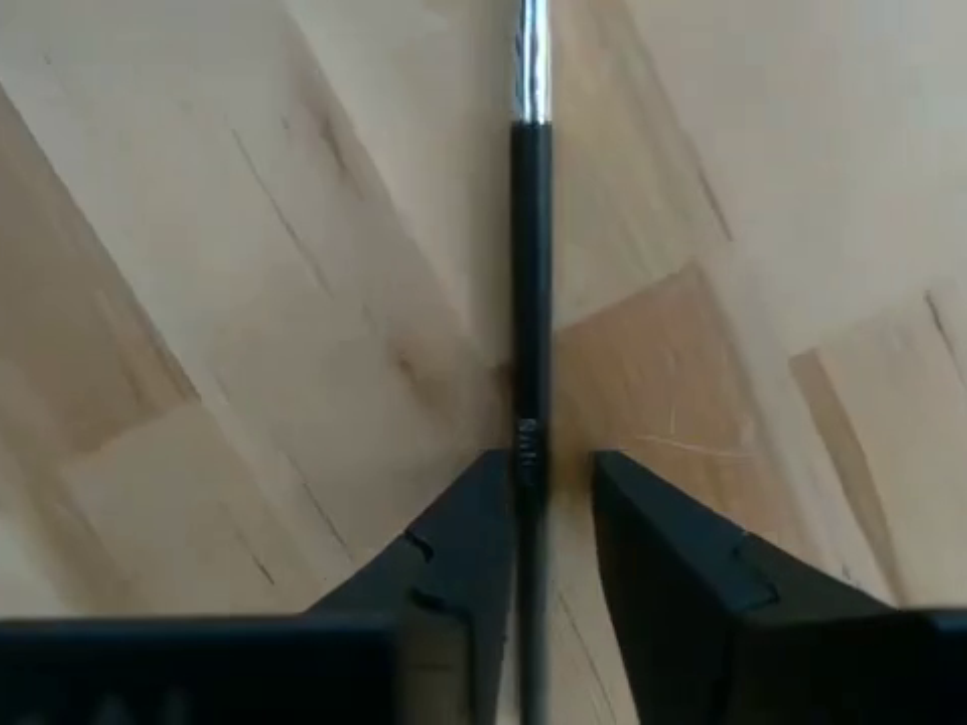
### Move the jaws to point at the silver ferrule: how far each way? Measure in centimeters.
left by 0.7 cm, then up by 5.9 cm

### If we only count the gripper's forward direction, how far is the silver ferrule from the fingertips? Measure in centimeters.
0.5 cm

